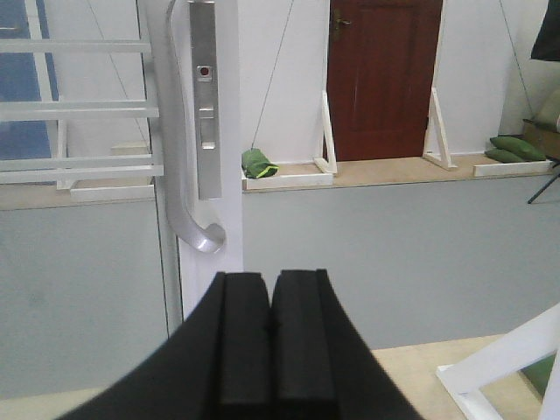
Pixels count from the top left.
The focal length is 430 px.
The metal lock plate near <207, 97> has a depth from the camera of 0.5 m.
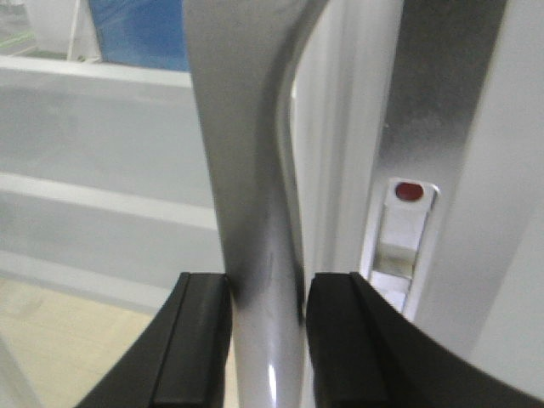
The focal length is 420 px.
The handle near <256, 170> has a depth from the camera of 0.1 m.
